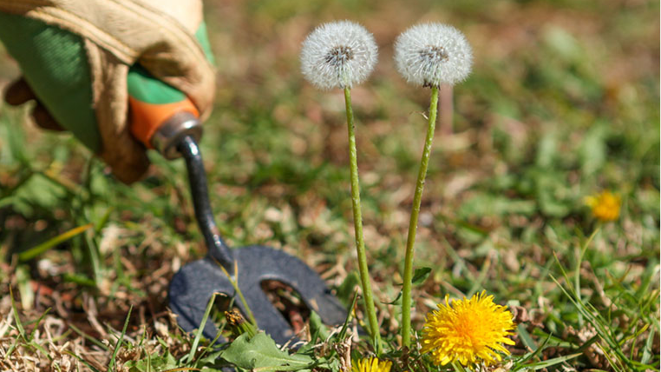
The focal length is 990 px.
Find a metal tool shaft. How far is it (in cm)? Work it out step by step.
Pixel: (204, 202)
Edges: (183, 136), (232, 274)
Size in the image = √((232 - 183)² + (274 - 136)²) = 146 px
Real size ≈ 6.9 cm
Depth = focal length · real size / size in the image = 990 · 6.9 / 146 = 46.8 cm
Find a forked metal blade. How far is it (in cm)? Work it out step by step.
Pixel: (249, 283)
Edges: (171, 288), (330, 292)
Size in the image = √((330 - 171)² + (292 - 288)²) = 159 px
Real size ≈ 7.6 cm
Depth = focal length · real size / size in the image = 990 · 7.6 / 159 = 47.3 cm
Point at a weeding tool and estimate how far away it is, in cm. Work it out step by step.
Pixel: (219, 262)
Edges: (130, 71), (284, 342)
Size in the image = √((284 - 130)² + (342 - 71)²) = 312 px
Real size ≈ 14.6 cm
Depth = focal length · real size / size in the image = 990 · 14.6 / 312 = 46.3 cm
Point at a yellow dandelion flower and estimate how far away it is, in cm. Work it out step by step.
Pixel: (467, 330)
Edges: (422, 338), (513, 323)
Size in the image = √((513 - 422)² + (338 - 323)²) = 92 px
Real size ≈ 3.6 cm
Depth = focal length · real size / size in the image = 990 · 3.6 / 92 = 38.7 cm
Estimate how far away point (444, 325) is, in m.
0.392
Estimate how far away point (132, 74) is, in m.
0.446
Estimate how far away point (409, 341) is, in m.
0.414
